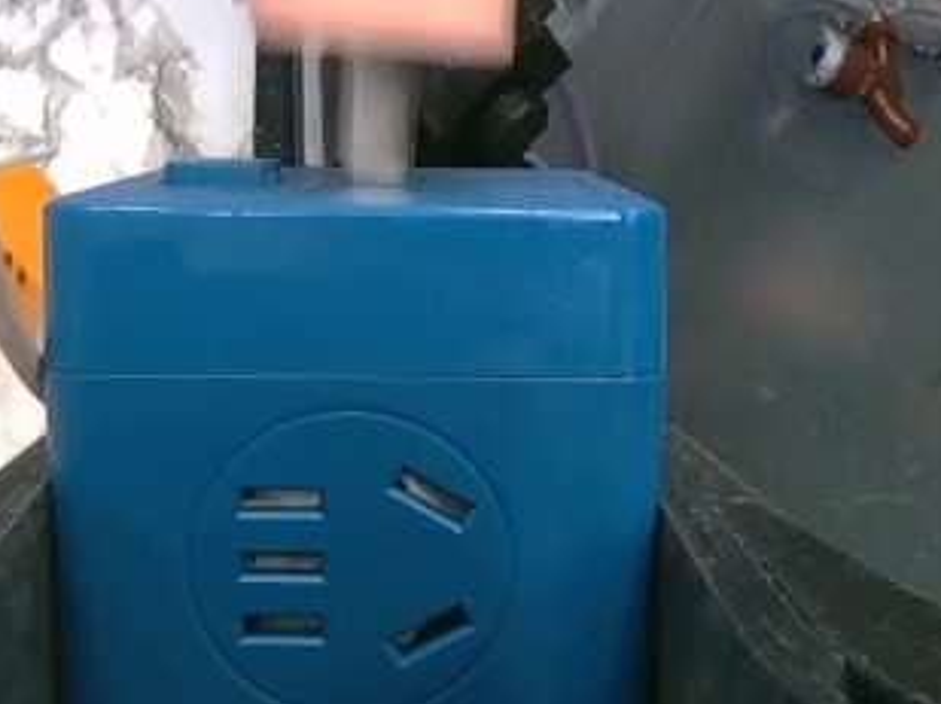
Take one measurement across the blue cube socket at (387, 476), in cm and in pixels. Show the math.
Real span ≈ 5.7 cm
Edges: (53, 476), (659, 476)
Span in the image = 659 − 53 = 606 px
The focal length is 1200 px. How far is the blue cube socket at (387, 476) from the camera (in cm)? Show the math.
Distance = focal length × real span / span in the image = 1200 × 5.7 / 606 = 11.3 cm
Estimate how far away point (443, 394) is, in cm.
10.9
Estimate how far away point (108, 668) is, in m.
0.114
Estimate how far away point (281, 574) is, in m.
0.112
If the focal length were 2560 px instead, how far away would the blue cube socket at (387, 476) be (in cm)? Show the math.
Distance = focal length × real span / span in the image = 2560 × 5.7 / 606 = 24.1 cm
